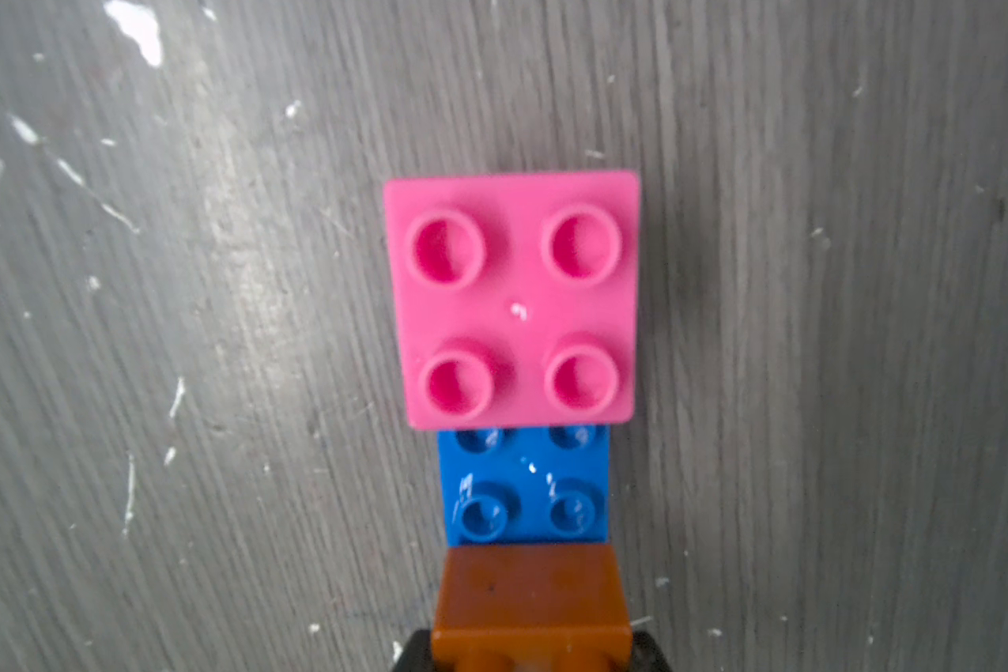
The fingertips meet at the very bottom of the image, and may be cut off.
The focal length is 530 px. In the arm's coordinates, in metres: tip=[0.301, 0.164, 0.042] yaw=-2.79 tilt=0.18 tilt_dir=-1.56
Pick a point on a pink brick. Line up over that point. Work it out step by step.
Pink brick: at (511, 300)
Spot straight below the gripper: (555, 655)
Offset right in the image: about -0.007 m
Offset up in the image: about 0.062 m
Image right, in the arm's axes = (cos(yaw), sin(yaw)) = (cos(-2.79), sin(-2.79)) = (-0.939, -0.344)
Image up, in the arm's axes = (-sin(yaw), cos(yaw)) = (0.344, -0.939)
Move = offset right * image right + offset up * image up = -0.007 * (-0.939, -0.344) + 0.062 * (0.344, -0.939) = (0.028, -0.056) m
Target = tip + move = (0.301, 0.164) + (0.028, -0.056) = (0.329, 0.108) m
Length of the move = sqrt(0.028^2 + (-0.056)^2) = 0.063 m
Lined up before moving (within 0.02 m)? 0.063 >= 0.02, so no
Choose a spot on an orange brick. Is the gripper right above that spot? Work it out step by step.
Orange brick: at (527, 585)
Spot straight below the gripper: (555, 655)
Offset right in the image: about -0.006 m
Offset up in the image: about 0.017 m
Image right, in the arm's axes = (cos(yaw), sin(yaw)) = (cos(-2.79), sin(-2.79)) = (-0.939, -0.344)
Image up, in the arm's axes = (-sin(yaw), cos(yaw)) = (0.344, -0.939)
Move = offset right * image right + offset up * image up = -0.006 * (-0.939, -0.344) + 0.017 * (0.344, -0.939) = (0.011, -0.014) m
Target = tip + move = (0.301, 0.164) + (0.011, -0.014) = (0.312, 0.150) m
Length of the move = sqrt(0.011^2 + (-0.014)^2) = 0.018 m
Lined up (within 0.02 m)? 0.018 < 0.02, so yes
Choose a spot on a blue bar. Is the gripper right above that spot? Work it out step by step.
Blue bar: at (523, 486)
Spot straight below the gripper: (555, 655)
Offset right in the image: about -0.005 m
Offset up in the image: about 0.029 m
Image right, in the arm's axes = (cos(yaw), sin(yaw)) = (cos(-2.79), sin(-2.79)) = (-0.939, -0.344)
Image up, in the arm's axes = (-sin(yaw), cos(yaw)) = (0.344, -0.939)
Move = offset right * image right + offset up * image up = -0.005 * (-0.939, -0.344) + 0.029 * (0.344, -0.939) = (0.015, -0.026) m
Target = tip + move = (0.301, 0.164) + (0.015, -0.026) = (0.316, 0.138) m
Length of the move = sqrt(0.015^2 + (-0.026)^2) = 0.030 m
Lined up (within 0.02 m)? 0.030 >= 0.02, so no
